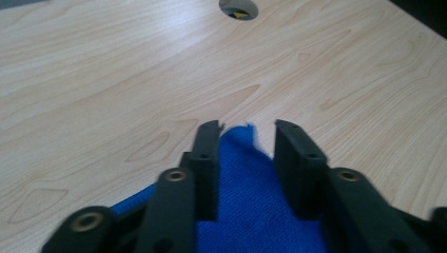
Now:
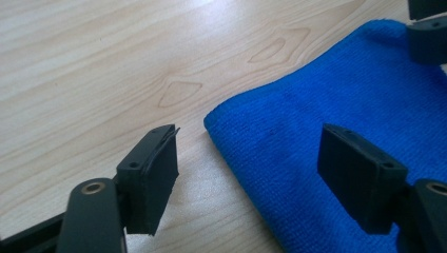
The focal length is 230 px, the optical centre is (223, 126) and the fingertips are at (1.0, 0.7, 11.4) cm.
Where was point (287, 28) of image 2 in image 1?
[174, 120]
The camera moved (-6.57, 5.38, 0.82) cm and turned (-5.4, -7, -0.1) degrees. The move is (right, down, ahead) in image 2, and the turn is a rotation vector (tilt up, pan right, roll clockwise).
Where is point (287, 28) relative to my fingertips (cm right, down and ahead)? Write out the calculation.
Match in image 1: (174, 120)
Lens distortion: small
With the camera's turn undone = (174, 120) rotated by (5.4, 7, 0.1) degrees = (203, 98)
Parallax in x = 203 − 287 = -84 px
Pixels from centre = 203 − 223 = -20 px
Depth = (focal length × move right − pixels from centre × move ahead) ÷ parallax = (230 × (-6.57) − (-20) × 0.82) ÷ (-84) = (-1511.1 − (-16.4)) ÷ (-84) = -1494.7 ÷ (-84) = 17.8 cm
Right of the camera = (x − centre x) × depth ÷ focal length = (287 − 223) × 17.8 ÷ 230 = 5.0 cm
Down from the camera = (y − centre y) × depth ÷ focal length = (28 − 126) × 17.8 ÷ 230 = -7.6 cm
From the fingertips = (right, down, depth) − fingertips = (5.0, -7.6, 17.8) − (1.0, 0.7, 11.4) = (4.0, -8.3, 6.4) cm
Between the fingers? no
